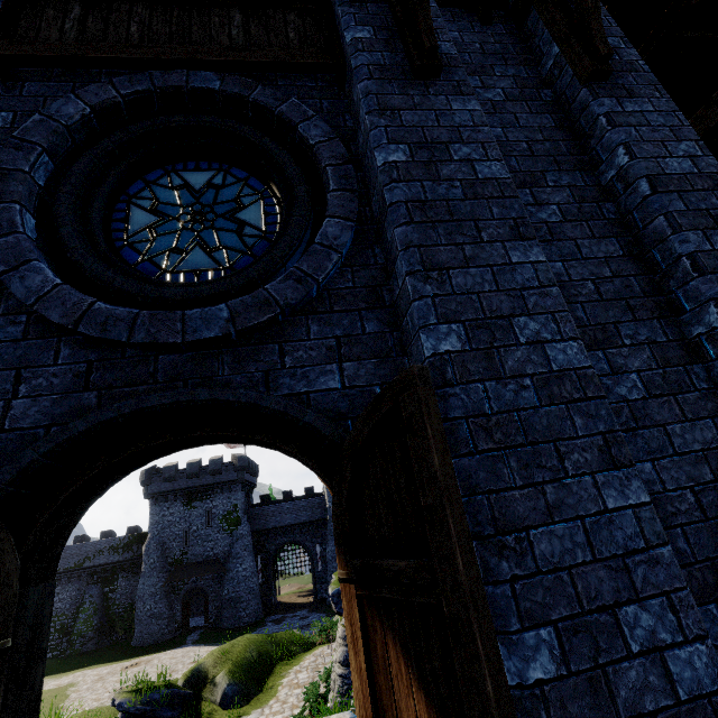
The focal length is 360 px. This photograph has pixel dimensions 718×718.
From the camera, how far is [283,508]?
146ft

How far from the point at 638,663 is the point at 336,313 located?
2312 mm

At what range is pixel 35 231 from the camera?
8.20 feet

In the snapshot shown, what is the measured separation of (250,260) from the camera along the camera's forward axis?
9.27 feet

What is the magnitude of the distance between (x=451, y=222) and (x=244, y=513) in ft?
156

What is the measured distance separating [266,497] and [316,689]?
39517 millimetres

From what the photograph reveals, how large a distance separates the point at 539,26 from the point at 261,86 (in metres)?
2.94

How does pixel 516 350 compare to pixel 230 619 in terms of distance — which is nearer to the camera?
pixel 516 350

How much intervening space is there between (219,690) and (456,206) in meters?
19.6

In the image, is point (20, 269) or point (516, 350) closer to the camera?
point (516, 350)

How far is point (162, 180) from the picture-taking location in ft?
9.96

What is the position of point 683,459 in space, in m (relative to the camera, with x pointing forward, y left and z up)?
(2.24, -2.02, -0.63)

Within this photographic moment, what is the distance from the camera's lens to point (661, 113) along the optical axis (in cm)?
316

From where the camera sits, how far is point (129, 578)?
40.3 m

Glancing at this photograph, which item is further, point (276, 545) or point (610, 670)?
point (276, 545)

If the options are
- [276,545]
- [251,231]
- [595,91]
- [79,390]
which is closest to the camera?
[79,390]

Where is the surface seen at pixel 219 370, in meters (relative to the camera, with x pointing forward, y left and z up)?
(2.23, 0.87, -0.07)

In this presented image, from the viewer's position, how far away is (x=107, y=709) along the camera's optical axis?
52.4ft

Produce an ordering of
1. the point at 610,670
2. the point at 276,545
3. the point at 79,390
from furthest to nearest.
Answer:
the point at 276,545
the point at 79,390
the point at 610,670

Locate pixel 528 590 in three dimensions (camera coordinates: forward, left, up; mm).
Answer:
(1600, -757, -1032)

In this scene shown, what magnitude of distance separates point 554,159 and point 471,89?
96 cm

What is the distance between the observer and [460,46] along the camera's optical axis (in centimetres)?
374

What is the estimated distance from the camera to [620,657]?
1.54 meters
